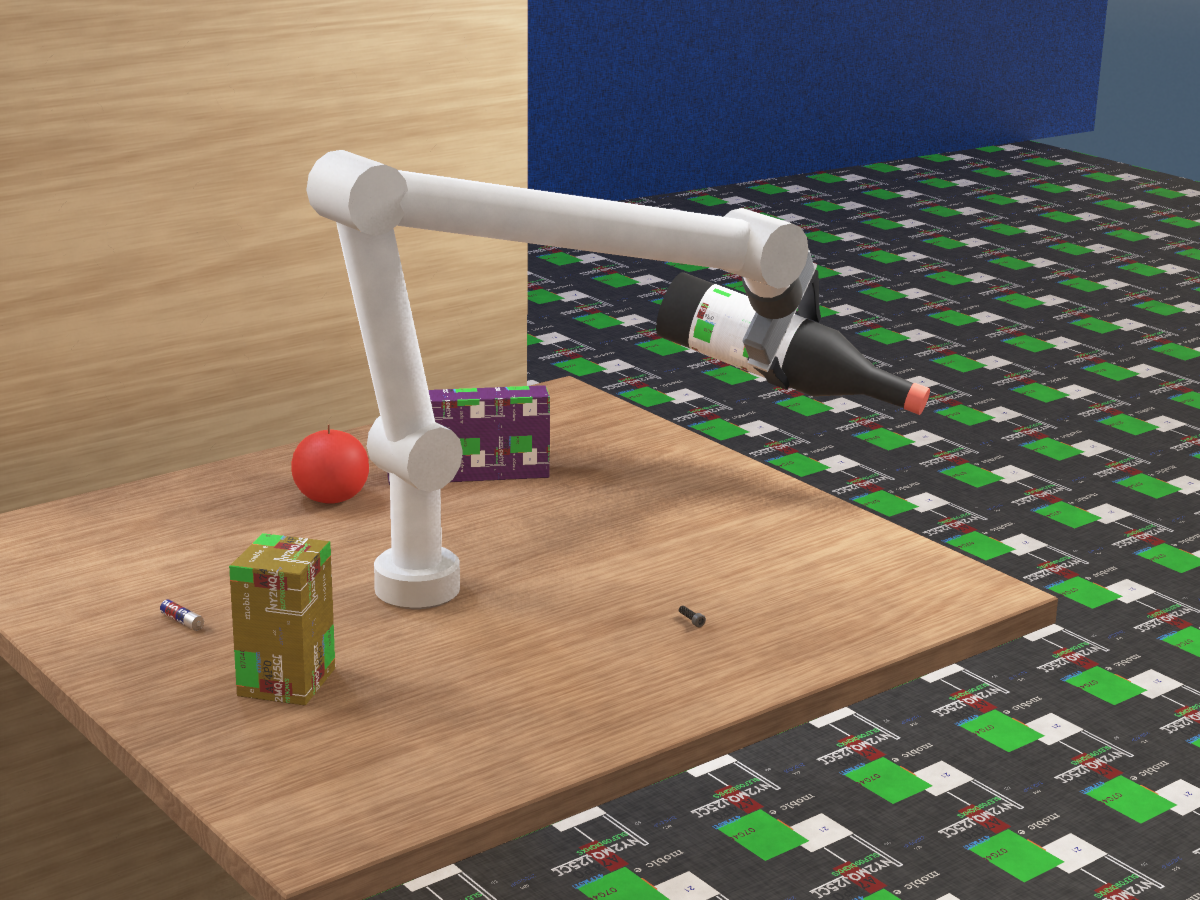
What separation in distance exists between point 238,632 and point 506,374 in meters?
0.94

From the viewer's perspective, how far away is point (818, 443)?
13.919 ft

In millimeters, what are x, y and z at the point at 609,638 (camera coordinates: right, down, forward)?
(9, 173, 1847)

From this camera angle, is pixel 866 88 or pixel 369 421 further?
pixel 866 88

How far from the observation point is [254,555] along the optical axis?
170.8cm

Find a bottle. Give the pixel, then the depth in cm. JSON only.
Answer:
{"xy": [798, 353], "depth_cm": 213.9}

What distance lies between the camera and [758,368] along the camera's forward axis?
2.06 m

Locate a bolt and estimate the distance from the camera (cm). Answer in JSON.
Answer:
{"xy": [693, 616], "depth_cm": 186.9}

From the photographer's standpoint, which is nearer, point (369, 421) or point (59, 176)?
point (59, 176)

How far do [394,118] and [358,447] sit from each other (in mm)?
467

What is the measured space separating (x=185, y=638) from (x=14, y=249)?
541 mm

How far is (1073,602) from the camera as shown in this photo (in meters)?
3.54

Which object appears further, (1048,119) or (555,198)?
(1048,119)

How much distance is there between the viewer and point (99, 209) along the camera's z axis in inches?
85.62

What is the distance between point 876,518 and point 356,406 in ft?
2.29

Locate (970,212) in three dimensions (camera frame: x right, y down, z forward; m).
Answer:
(1.112, -0.713, 6.029)

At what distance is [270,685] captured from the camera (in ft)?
5.65

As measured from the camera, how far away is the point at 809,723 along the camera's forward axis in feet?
10.27

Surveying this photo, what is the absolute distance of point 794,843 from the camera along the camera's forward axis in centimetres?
281.2
